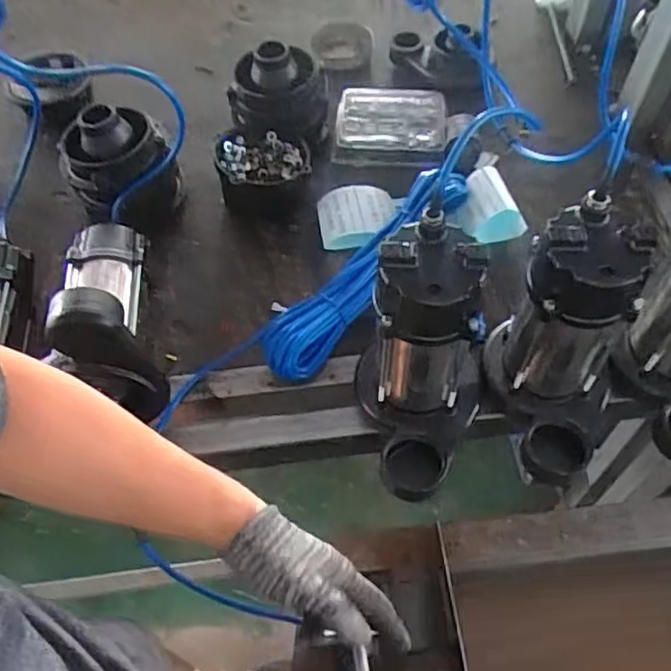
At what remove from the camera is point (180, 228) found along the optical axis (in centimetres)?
91.9

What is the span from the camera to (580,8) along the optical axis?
95.4cm

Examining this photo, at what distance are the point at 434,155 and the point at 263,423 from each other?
0.463 metres

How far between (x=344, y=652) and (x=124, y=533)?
80.6 cm

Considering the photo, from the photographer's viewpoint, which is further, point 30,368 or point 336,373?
point 336,373

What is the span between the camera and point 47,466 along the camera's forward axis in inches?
18.77

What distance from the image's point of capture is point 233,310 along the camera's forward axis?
0.812 metres

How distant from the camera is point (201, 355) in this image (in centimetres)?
77.6

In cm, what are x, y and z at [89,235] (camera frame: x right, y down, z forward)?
(-28.9, -11.7, 76.4)

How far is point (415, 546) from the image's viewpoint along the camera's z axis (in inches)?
24.96

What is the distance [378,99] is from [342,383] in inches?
17.59

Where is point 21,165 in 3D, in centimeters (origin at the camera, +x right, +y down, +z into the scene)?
(-45.5, -24.5, 94.2)

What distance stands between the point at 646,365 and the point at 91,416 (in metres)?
0.549

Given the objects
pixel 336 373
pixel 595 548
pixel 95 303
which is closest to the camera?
pixel 95 303

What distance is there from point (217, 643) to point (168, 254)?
82.4 centimetres

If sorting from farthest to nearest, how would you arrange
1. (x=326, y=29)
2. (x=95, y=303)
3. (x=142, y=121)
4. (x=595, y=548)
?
(x=326, y=29) → (x=142, y=121) → (x=595, y=548) → (x=95, y=303)

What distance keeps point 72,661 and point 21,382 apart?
18.3 cm

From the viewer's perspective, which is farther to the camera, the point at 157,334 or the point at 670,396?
the point at 157,334

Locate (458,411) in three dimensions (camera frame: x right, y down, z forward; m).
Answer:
(0.129, 0.080, 0.681)

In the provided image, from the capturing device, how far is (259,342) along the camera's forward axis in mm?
763

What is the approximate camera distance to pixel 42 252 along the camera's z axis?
88.6cm

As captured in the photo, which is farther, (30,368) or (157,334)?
(157,334)

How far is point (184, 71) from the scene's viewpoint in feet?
3.460
